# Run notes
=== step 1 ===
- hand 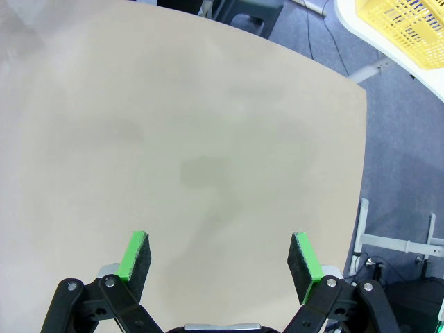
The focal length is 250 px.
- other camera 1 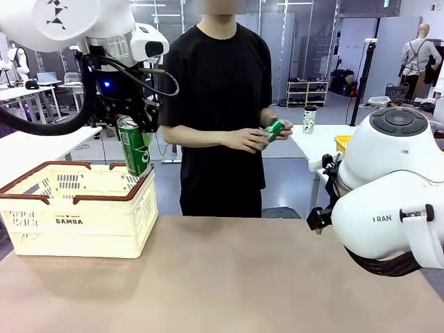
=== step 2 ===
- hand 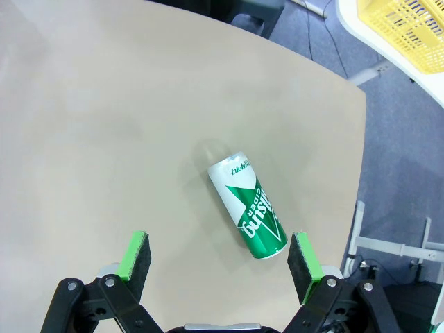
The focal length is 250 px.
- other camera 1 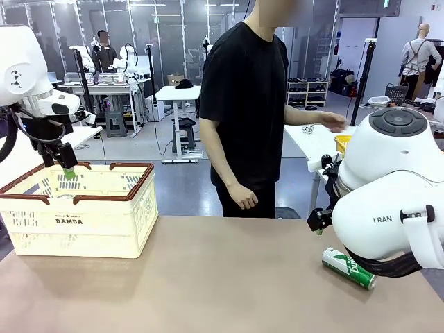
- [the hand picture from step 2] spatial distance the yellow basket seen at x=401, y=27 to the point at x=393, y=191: 151.4 cm.
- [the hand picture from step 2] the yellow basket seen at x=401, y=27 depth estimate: 39.5 cm.
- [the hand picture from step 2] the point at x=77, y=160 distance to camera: 29.1 cm.
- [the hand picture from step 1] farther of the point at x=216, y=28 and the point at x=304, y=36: The point at x=304, y=36.
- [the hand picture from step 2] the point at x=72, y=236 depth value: 28.1 cm.
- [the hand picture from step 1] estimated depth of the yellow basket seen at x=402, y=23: 38.8 cm.
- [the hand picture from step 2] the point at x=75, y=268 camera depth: 27.7 cm.
